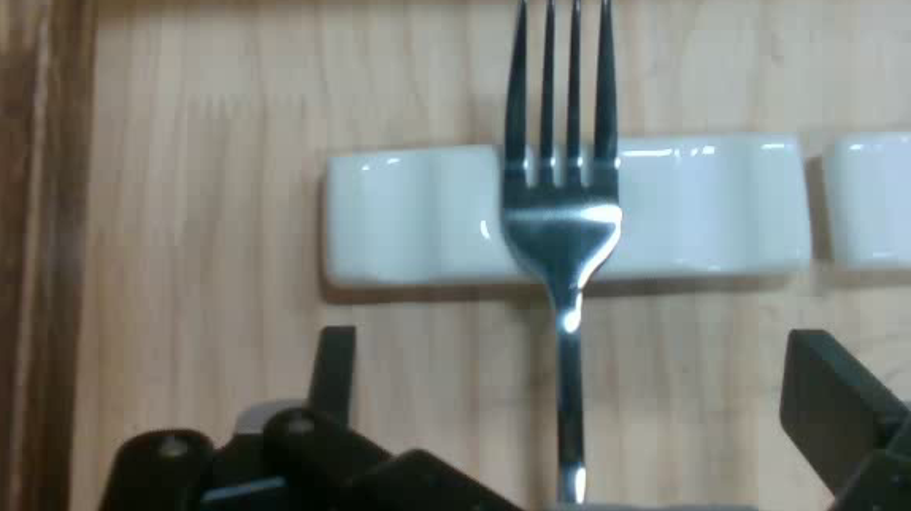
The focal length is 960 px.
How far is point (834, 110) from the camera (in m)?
0.240
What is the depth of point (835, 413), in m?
0.149
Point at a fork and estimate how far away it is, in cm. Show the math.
Location: (567, 199)
Edges: (507, 242), (618, 242)
Size in pixels = 618 - 507 = 111 px
True size ≈ 2.6 cm
Depth = focal length · true size / size in pixels = 960 · 2.6 / 111 = 22.5 cm
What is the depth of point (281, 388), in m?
0.235
